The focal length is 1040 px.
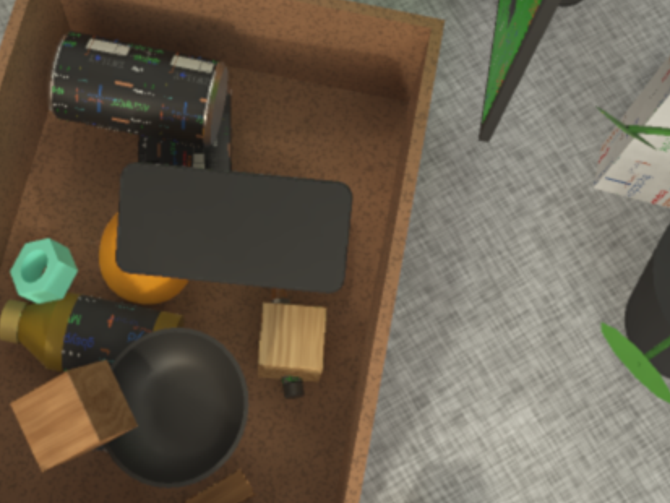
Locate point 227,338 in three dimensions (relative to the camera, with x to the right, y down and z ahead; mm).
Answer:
(-81, 65, 784)

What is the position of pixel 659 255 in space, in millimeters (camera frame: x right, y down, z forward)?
(219, 3, 709)

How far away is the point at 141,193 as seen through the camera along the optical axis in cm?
71.1

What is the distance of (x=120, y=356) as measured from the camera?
701 mm

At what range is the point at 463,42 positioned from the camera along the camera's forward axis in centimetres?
88.2

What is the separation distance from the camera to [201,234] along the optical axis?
0.713 m

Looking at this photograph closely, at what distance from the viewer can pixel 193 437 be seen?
2.312 feet

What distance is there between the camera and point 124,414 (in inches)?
26.48

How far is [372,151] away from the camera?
0.841 m

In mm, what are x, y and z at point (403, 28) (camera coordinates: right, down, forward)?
(49, -161, 754)

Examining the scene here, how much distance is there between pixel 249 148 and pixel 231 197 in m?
0.133

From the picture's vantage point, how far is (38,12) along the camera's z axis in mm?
757

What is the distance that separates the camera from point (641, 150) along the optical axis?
2.524 ft

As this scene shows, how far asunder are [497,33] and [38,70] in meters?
0.343
